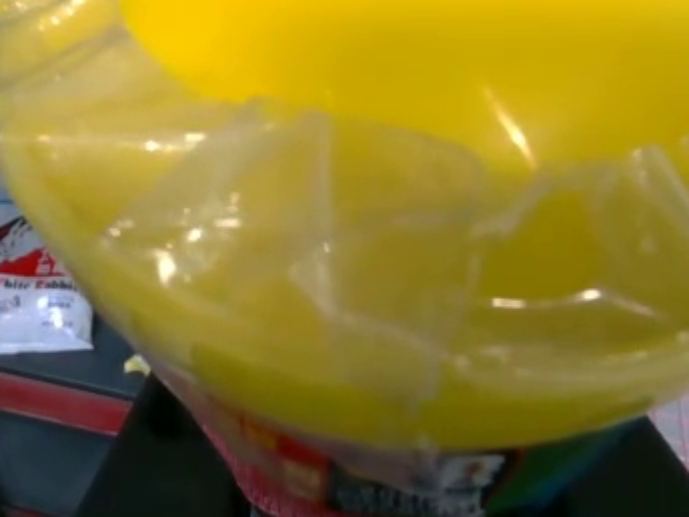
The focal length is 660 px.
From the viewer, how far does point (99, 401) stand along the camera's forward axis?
62.9 centimetres

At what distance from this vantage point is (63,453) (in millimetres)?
983

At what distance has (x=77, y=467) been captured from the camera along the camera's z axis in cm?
97.4

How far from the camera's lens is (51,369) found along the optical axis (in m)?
0.632

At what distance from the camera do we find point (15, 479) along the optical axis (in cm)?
95.7

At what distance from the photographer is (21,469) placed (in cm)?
96.6

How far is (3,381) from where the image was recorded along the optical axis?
631 millimetres

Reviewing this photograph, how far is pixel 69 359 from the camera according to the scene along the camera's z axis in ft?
2.090

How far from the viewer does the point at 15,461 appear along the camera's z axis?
97.0 cm
